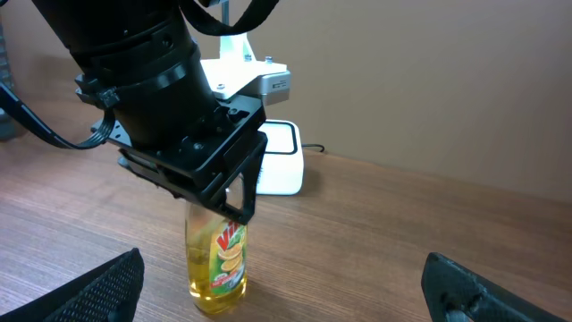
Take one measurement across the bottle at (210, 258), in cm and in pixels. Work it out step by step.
Actual span: about 5.1 cm
Endpoints: (187, 258), (245, 258)
Span in pixels = 245 - 187 = 58 px
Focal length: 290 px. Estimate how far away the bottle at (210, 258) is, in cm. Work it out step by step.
Distance = focal length * actual span / span in pixels = 290 * 5.1 / 58 = 25.5 cm
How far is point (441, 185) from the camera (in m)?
0.552
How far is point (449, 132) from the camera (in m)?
0.550
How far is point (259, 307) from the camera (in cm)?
28.6
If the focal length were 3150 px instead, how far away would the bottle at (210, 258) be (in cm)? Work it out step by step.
Distance = focal length * actual span / span in pixels = 3150 * 5.1 / 58 = 277.0 cm
